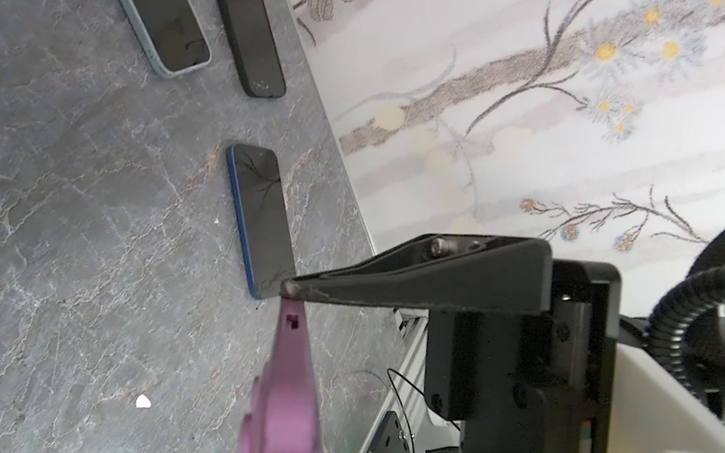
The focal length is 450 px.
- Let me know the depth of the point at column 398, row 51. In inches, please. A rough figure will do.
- The camera is 27 in from the point at column 398, row 51.
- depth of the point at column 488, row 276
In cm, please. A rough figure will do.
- Approximately 14 cm.
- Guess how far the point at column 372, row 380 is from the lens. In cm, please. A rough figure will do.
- The camera is 60 cm from the point at column 372, row 380.
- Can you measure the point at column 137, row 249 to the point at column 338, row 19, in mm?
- Roughly 487 mm.
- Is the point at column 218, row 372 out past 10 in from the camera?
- Yes.
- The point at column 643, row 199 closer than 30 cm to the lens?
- No.
